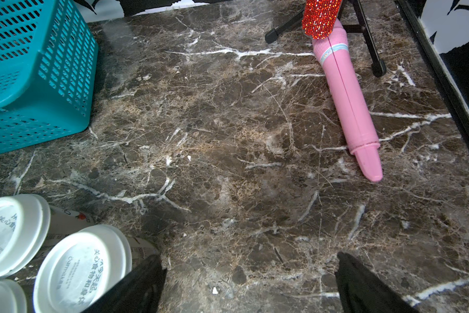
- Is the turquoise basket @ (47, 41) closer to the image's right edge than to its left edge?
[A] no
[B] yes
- [A] no
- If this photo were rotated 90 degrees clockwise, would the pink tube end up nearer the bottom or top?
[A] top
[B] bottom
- [B] bottom
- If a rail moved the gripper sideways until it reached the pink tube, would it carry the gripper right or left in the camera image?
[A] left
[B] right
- [B] right
